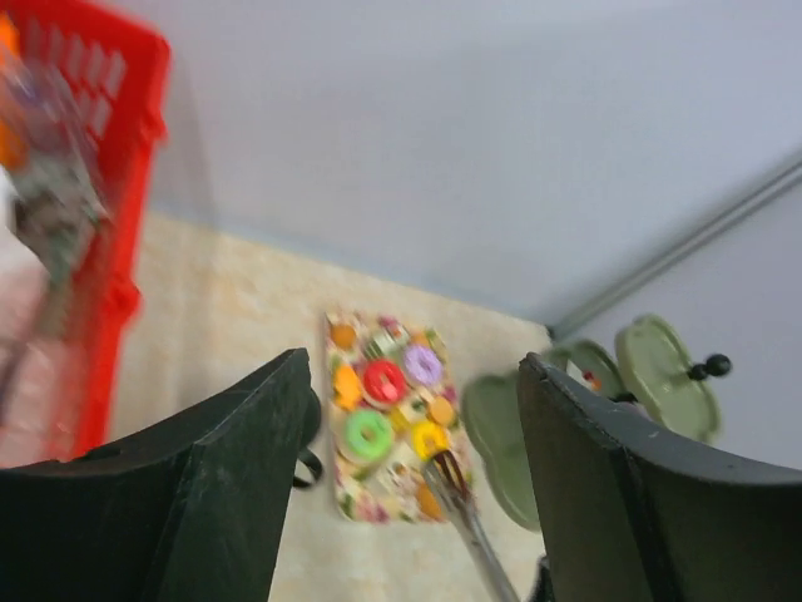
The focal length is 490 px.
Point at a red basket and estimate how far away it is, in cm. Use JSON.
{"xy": [113, 59], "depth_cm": 44.8}
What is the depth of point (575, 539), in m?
0.095
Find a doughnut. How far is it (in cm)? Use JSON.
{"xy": [421, 363], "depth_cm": 71.5}
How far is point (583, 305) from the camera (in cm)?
103.5
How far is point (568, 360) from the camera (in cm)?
70.7
